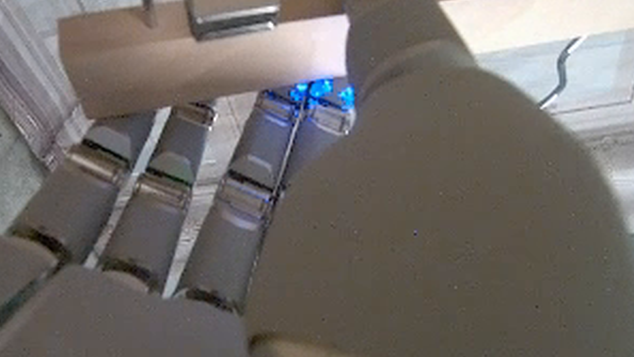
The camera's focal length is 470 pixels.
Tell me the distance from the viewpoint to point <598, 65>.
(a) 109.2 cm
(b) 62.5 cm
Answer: b
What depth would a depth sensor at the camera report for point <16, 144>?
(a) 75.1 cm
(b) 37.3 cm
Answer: a
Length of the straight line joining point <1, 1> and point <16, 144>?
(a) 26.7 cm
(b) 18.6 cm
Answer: a
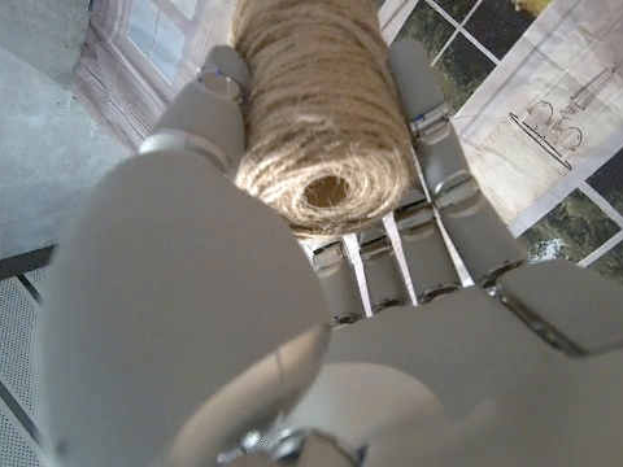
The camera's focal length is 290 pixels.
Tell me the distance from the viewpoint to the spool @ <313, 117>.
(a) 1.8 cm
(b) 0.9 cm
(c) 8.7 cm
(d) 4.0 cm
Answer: c
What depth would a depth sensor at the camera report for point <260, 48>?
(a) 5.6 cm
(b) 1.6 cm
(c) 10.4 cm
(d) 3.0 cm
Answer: c
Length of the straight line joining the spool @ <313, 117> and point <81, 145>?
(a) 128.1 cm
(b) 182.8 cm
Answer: a
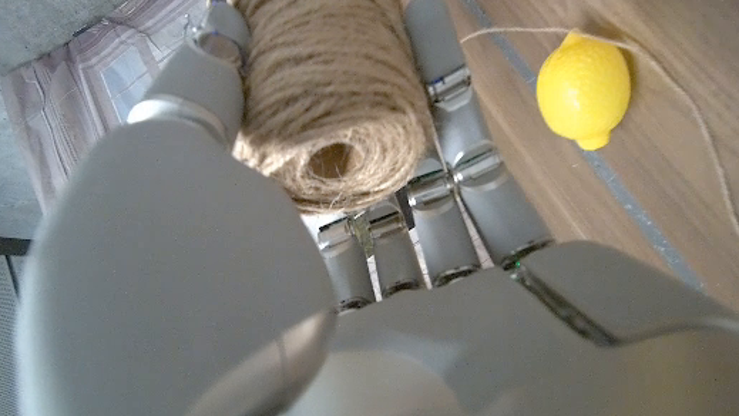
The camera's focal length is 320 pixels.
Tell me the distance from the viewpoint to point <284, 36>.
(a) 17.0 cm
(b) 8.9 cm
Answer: b
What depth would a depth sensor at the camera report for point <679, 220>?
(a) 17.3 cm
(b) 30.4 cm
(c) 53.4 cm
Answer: b
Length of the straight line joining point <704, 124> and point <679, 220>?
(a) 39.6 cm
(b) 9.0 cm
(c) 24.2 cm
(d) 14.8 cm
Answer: b
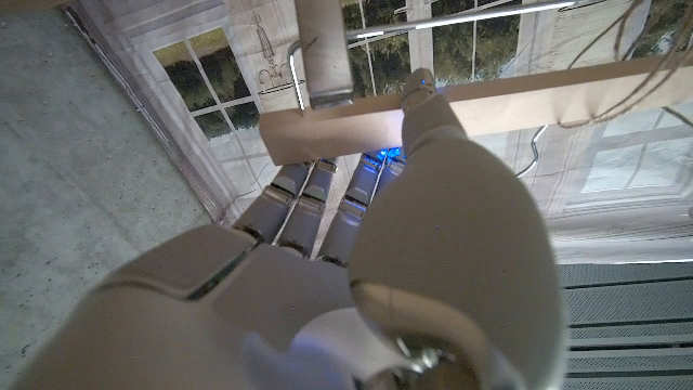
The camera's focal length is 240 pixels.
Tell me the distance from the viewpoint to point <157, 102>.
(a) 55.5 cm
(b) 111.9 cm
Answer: a
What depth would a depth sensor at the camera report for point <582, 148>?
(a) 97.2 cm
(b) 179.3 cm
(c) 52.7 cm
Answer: c
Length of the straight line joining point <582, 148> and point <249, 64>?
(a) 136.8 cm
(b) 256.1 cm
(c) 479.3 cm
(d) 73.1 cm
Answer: d
